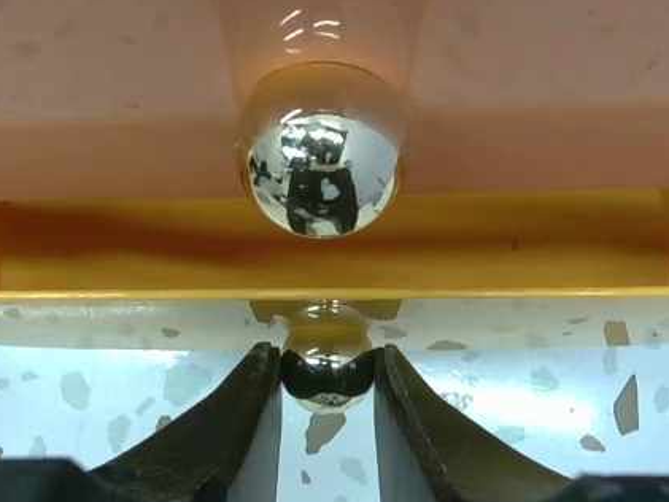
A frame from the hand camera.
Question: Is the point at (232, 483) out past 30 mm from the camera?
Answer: Yes

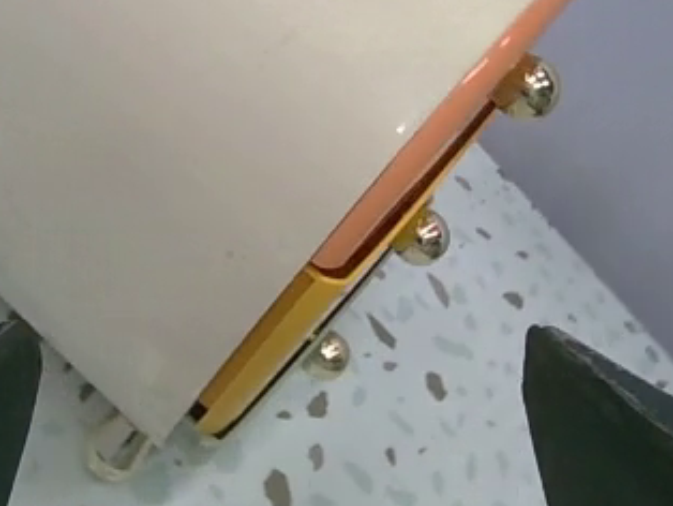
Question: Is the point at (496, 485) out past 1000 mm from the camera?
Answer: No

